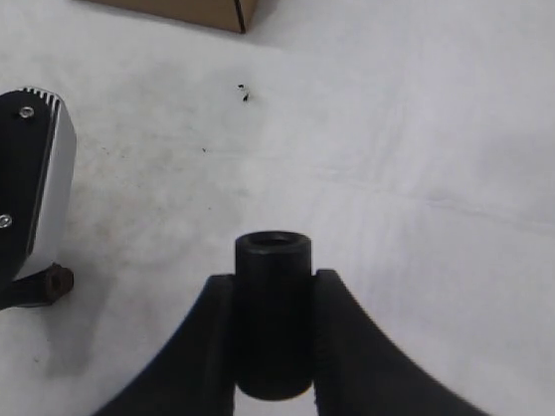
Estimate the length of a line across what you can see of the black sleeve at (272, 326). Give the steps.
Physical size ≈ 3.6 cm
Endpoints: (272, 400), (274, 231)
Size in the image = √((274 − 272)² + (400 − 231)²) = 169 px
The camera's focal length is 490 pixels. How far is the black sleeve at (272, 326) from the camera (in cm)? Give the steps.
Distance = focal length × physical size ÷ size in the image = 490 × 3.6 ÷ 169 = 10.4 cm
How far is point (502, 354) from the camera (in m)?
0.254
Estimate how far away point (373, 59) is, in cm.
31.4
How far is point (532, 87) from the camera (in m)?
0.297
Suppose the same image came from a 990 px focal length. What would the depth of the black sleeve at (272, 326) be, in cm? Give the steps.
Distance = focal length × physical size ÷ size in the image = 990 × 3.6 ÷ 169 = 21.1 cm
